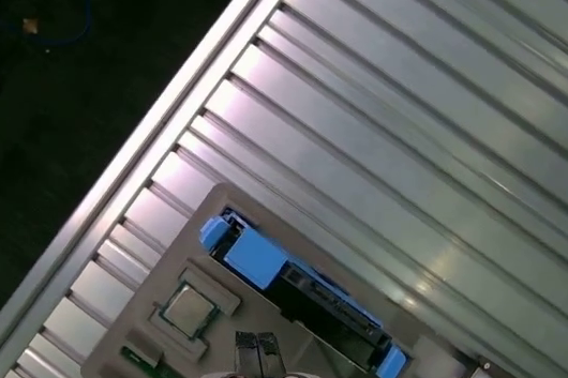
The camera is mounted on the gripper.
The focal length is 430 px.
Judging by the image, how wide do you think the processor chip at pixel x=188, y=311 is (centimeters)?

3.5 cm wide.

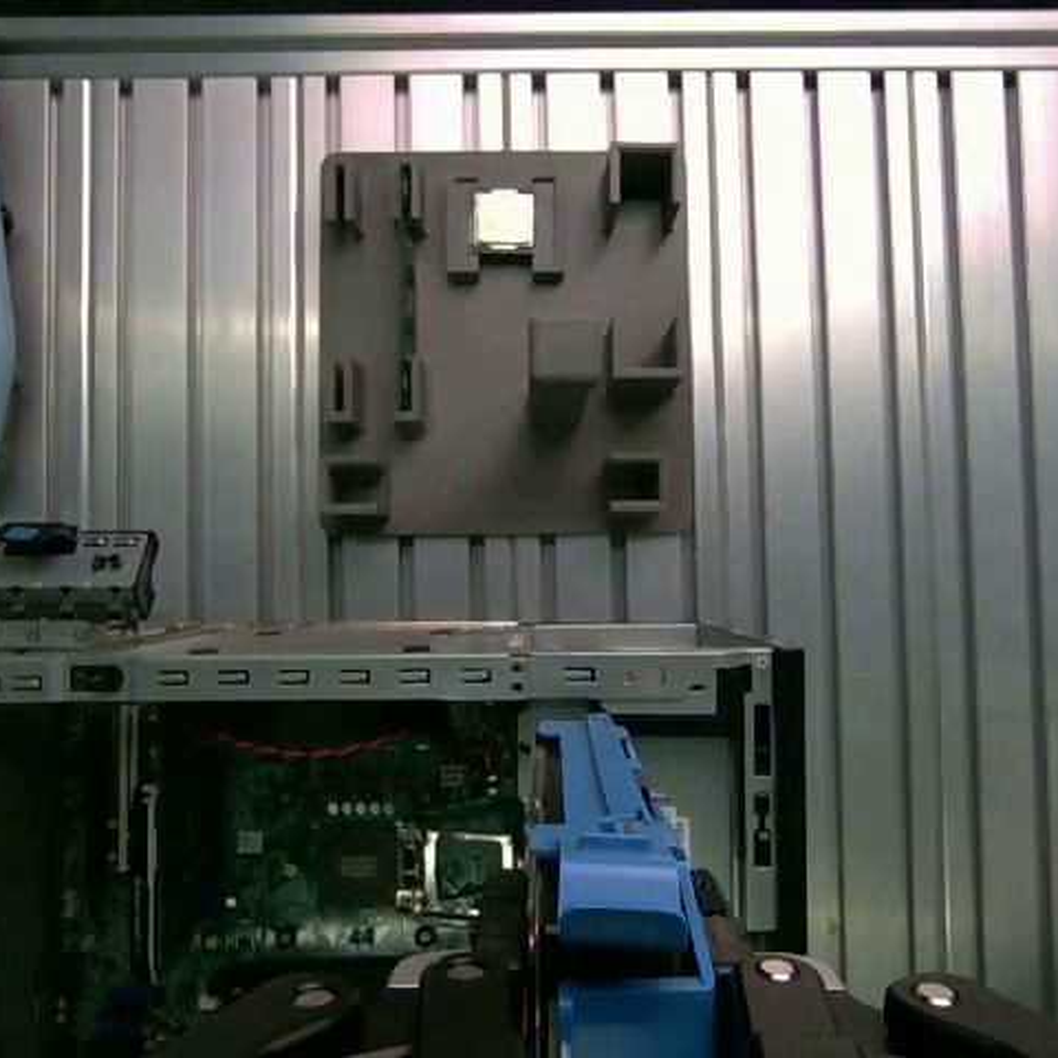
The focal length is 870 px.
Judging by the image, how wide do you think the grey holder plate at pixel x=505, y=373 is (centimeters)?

20.0 cm wide.

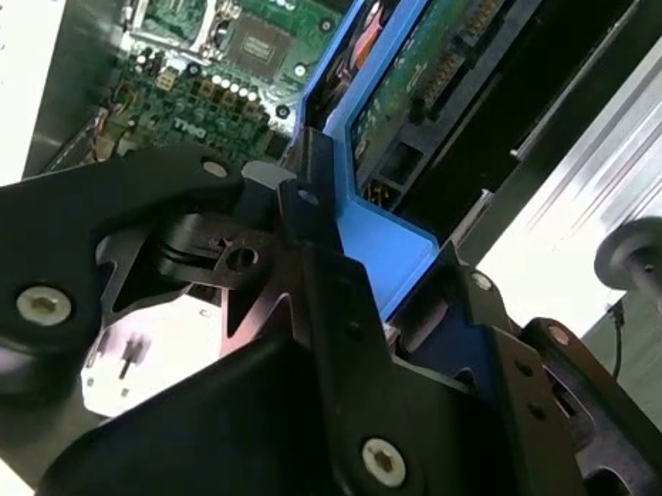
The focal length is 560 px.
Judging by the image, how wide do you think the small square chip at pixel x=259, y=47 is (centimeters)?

4.0 cm wide.

